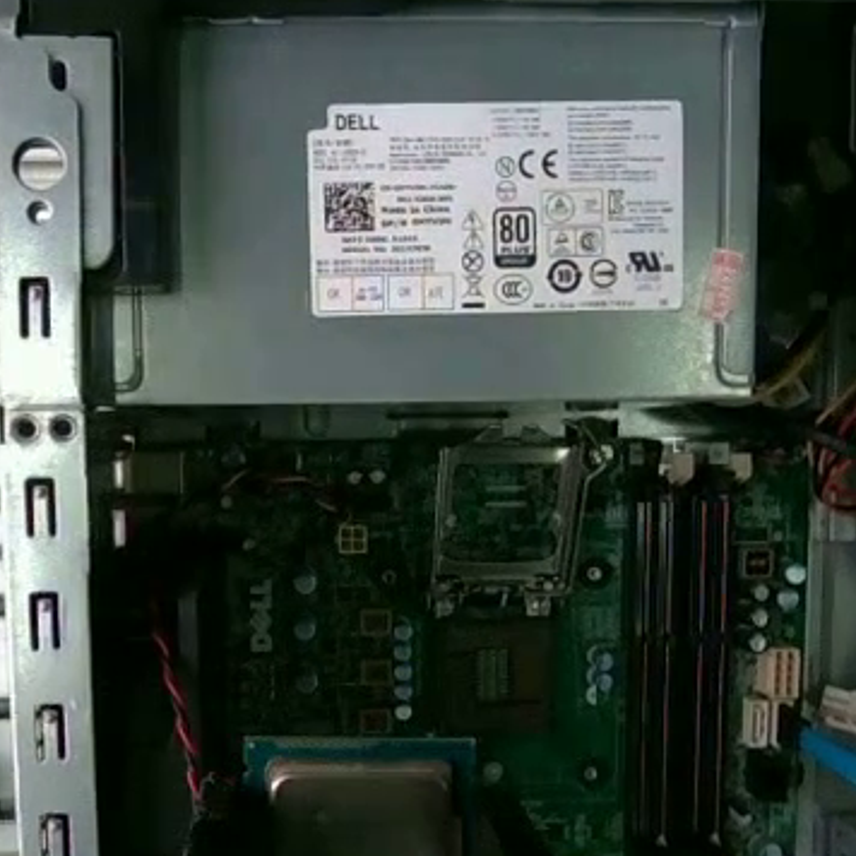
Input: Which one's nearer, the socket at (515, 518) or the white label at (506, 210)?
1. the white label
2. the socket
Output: 1. the white label
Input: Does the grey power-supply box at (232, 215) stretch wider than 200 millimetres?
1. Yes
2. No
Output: 2. No
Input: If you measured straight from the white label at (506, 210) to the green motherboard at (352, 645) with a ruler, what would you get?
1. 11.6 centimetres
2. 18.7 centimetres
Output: 2. 18.7 centimetres
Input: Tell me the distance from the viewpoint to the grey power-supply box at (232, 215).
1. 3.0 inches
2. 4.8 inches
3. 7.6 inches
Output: 3. 7.6 inches
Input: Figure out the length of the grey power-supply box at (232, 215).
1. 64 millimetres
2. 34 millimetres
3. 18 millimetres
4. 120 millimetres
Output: 4. 120 millimetres
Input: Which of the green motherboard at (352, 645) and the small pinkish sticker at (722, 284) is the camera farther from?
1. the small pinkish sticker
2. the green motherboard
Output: 2. the green motherboard
